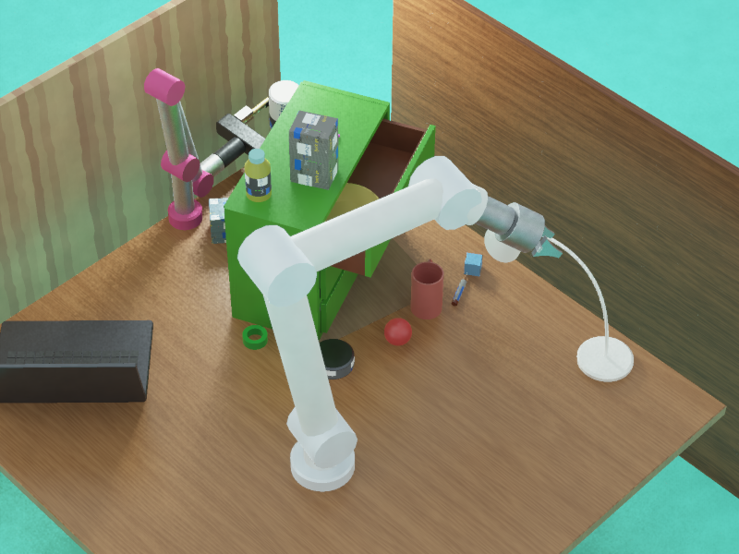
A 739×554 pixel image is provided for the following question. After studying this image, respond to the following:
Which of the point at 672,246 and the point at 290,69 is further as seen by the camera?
the point at 290,69

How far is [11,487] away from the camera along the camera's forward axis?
4162 millimetres

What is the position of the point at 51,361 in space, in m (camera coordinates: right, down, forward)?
(-0.639, 0.170, 3.606)

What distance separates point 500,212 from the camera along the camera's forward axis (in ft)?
10.83

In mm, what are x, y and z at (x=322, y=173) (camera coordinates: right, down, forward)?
(-91, -202, 3485)

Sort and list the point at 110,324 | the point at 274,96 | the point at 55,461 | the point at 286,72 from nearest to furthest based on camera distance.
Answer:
1. the point at 55,461
2. the point at 110,324
3. the point at 274,96
4. the point at 286,72

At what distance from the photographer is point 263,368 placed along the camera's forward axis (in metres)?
3.61

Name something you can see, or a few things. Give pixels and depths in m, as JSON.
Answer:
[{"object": "can", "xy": [337, 357], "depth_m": 3.588}, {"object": "laptop", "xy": [75, 350], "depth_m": 3.628}]

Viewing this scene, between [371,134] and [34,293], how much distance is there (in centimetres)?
85.9

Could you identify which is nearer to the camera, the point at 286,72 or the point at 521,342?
the point at 521,342

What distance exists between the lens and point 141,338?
3.65m

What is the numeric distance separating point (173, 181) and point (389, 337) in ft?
1.93

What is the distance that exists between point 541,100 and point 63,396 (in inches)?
47.97

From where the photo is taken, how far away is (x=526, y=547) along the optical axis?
332.1 centimetres

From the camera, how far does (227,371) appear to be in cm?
360.8

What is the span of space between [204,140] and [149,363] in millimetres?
676

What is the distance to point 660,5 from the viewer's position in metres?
5.40

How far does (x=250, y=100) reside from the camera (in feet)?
13.52
